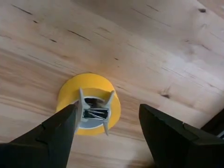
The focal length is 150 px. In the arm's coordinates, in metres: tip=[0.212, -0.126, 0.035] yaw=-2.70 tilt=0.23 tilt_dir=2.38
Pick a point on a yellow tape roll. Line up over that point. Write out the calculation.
Yellow tape roll: at (89, 102)
Spot straight below the gripper: (105, 86)
Offset right in the picture ≈ -0.014 m
Offset up in the picture ≈ -0.012 m
Picture right, in the arm's axes = (cos(yaw), sin(yaw)) = (cos(-2.70), sin(-2.70)) = (-0.904, -0.427)
Picture up, in the arm's axes = (-sin(yaw), cos(yaw)) = (0.427, -0.904)
Move = offset right × picture right + offset up × picture up = -0.014 × (-0.904, -0.427) + (-0.012) × (0.427, -0.904) = (0.008, 0.017) m
New position = tip + move = (0.212, -0.126) + (0.008, 0.017) = (0.220, -0.109) m
Length of the move = √(0.008² + 0.017²) = 0.019 m
Lined up already (within 0.02 m)? 0.019 < 0.02, so yes
